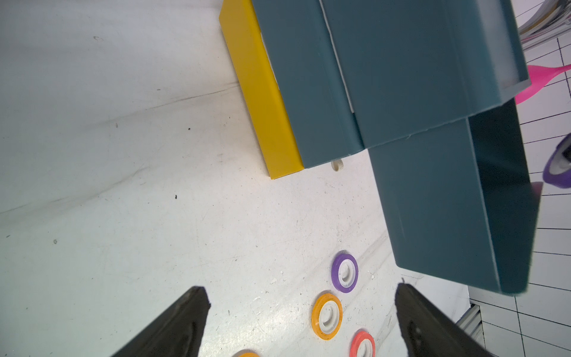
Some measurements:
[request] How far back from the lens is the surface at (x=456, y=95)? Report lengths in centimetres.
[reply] The camera is 9.8 centimetres from the surface at (x=456, y=95).
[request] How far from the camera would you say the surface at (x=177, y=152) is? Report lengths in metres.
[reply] Somewhere near 0.211 metres.
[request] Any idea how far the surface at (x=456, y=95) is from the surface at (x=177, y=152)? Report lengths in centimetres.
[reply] 23.2 centimetres
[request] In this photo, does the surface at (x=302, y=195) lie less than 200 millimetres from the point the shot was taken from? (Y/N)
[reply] N
